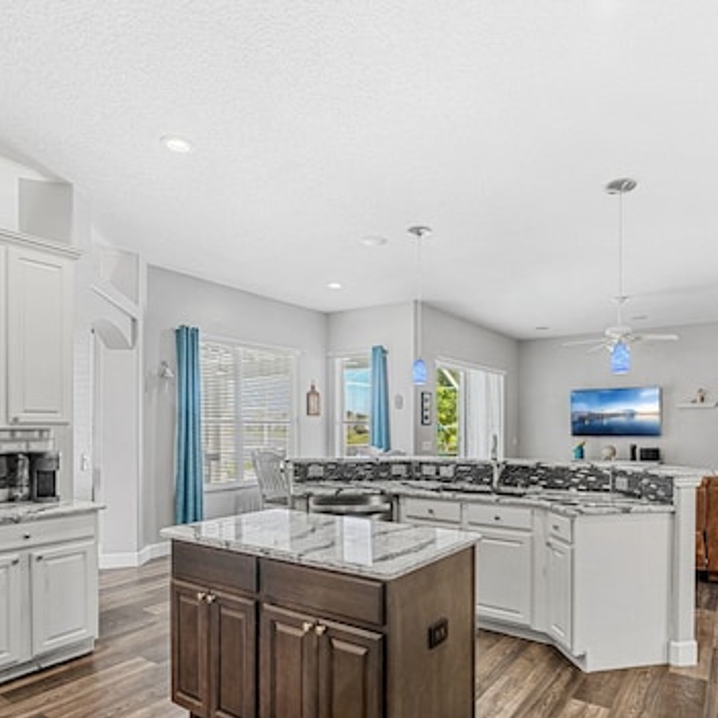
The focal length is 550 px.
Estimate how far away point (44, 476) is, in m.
3.490
